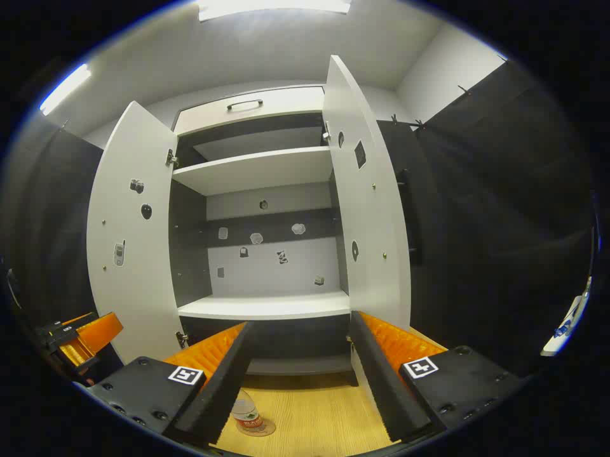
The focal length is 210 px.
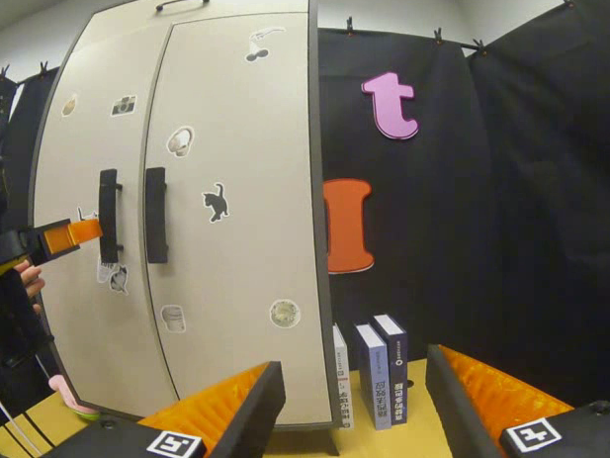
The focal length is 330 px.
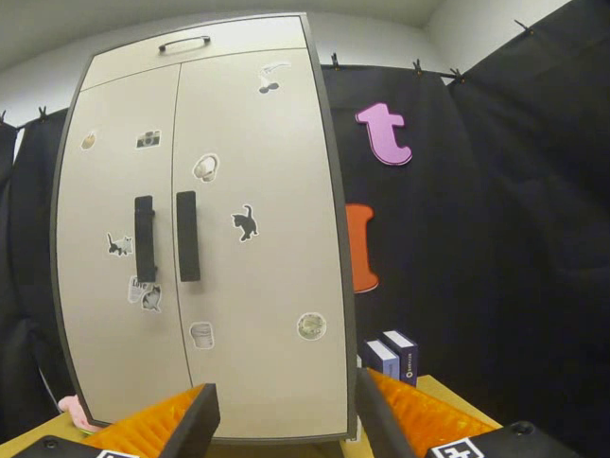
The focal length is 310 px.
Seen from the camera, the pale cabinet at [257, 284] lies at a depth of 41.5 cm.
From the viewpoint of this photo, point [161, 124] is 45.8 cm away.
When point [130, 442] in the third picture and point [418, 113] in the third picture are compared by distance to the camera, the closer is point [130, 442] in the third picture.
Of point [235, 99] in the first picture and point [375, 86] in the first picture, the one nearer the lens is point [235, 99] in the first picture.
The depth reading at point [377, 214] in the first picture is 26.4 cm.
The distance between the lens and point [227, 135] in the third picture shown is 44.7 cm.
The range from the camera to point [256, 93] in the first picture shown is 52.1 cm.
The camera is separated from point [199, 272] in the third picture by 38.3 cm.
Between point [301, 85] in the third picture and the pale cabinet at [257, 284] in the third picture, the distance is 38.4 cm.
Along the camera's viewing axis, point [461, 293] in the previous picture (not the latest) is 95.0 cm out.
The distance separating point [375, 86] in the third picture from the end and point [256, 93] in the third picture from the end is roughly 175.6 cm.
